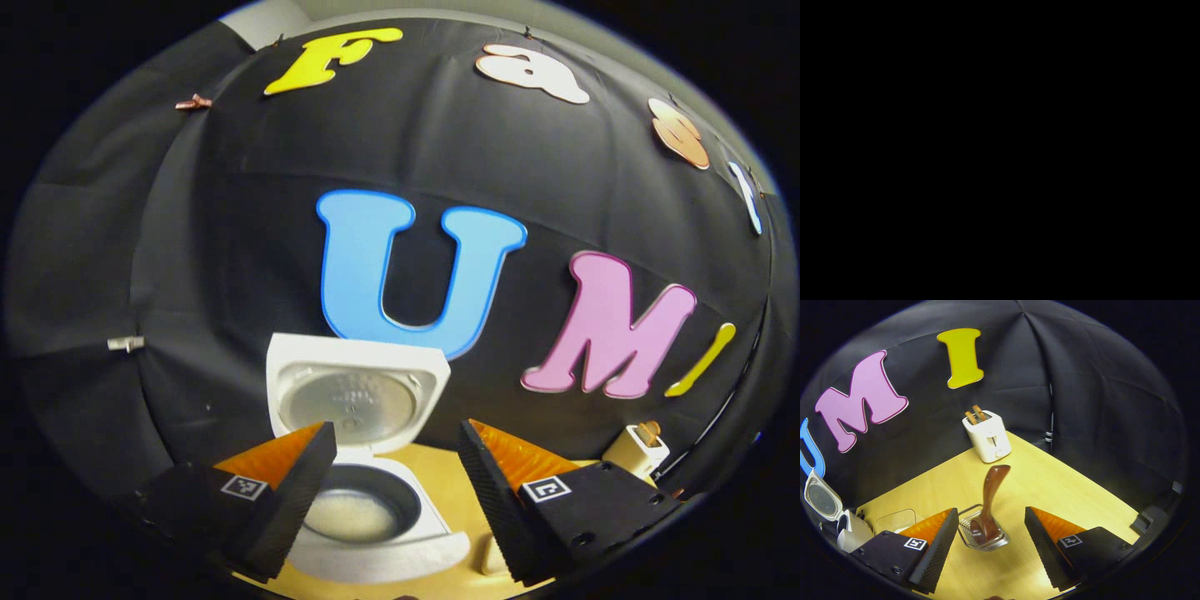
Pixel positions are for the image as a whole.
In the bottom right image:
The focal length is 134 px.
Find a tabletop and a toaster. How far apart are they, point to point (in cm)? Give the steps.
Tabletop: pixel (1052, 487), depth ≈ 32.2 cm
Toaster: pixel (988, 435), depth ≈ 42.7 cm
Difference in the image plane ≈ 24.3 cm
Depth difference = 42.7 − 32.2 = 10.5 cm
Straight-line distance = √(difference in the image plane² + depth difference²) = √(24.3² + 10.5²) = 26.5 cm
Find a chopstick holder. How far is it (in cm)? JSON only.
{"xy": [1003, 541], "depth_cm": 19.1}
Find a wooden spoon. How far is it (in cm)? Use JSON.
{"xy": [989, 500], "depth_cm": 18.0}
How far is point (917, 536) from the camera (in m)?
0.077
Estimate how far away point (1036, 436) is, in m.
0.687
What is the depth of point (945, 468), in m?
0.576
